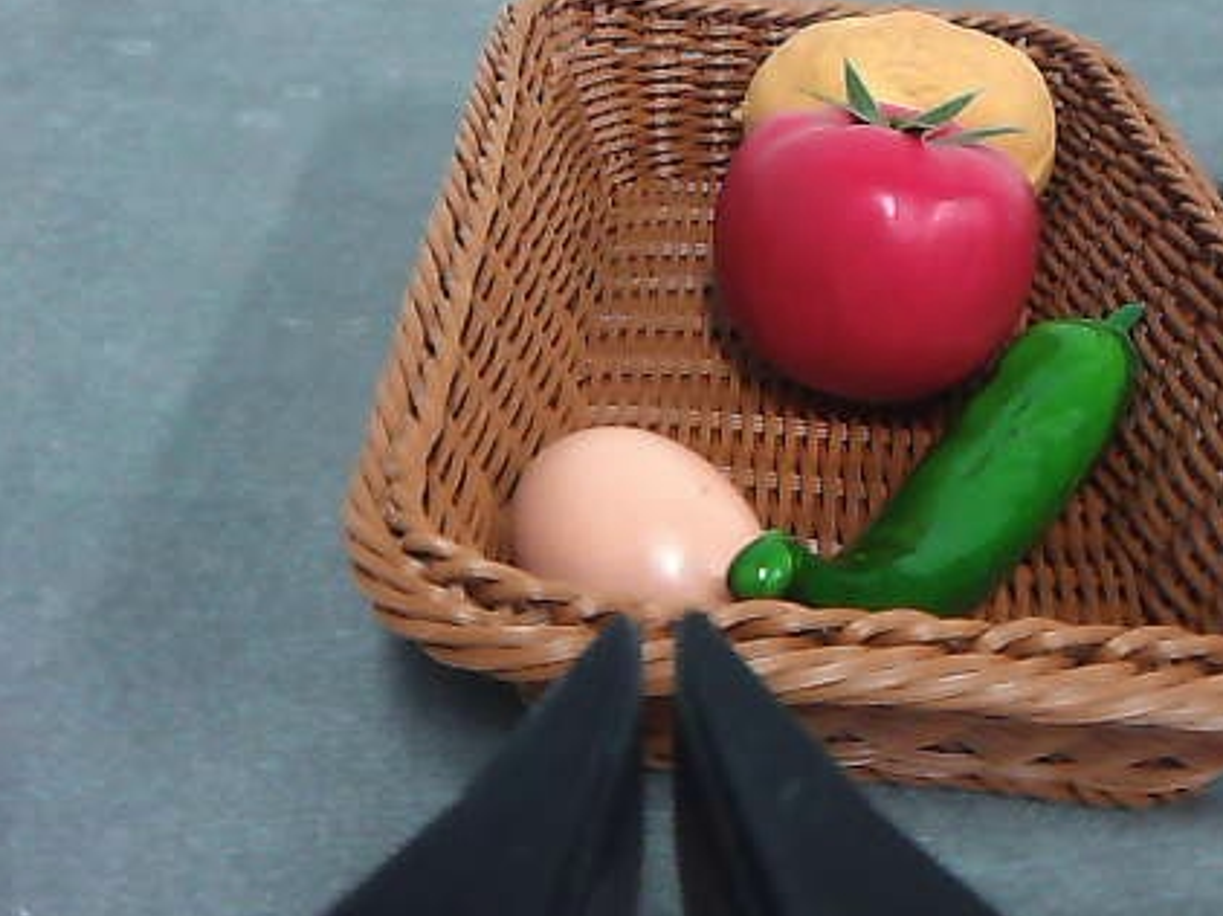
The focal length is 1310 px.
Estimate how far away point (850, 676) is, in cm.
19.6
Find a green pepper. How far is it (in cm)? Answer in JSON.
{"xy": [989, 488], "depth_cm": 27.4}
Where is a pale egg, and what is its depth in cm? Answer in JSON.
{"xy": [621, 517], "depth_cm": 24.4}
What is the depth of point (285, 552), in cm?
29.3
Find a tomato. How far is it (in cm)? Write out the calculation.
Pixel: (873, 242)
Endpoints: (718, 226), (1026, 294)
Size in pixels = √((1026 - 718)² + (294 - 226)²) = 315 px
Physical size ≈ 7.8 cm
Distance = focal length × physical size / size in pixels = 1310 × 7.8 / 315 = 32.4 cm
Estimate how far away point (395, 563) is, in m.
0.213
